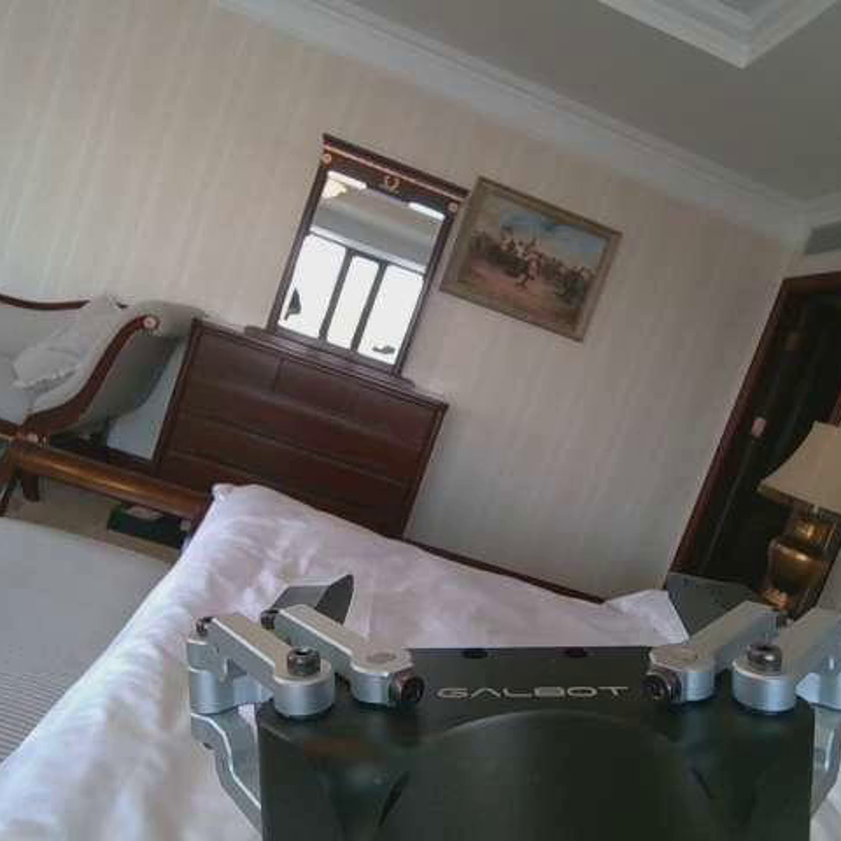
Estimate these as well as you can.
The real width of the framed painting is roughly 0.78m.
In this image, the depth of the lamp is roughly 2.41m.
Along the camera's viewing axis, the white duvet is 0.63m out.
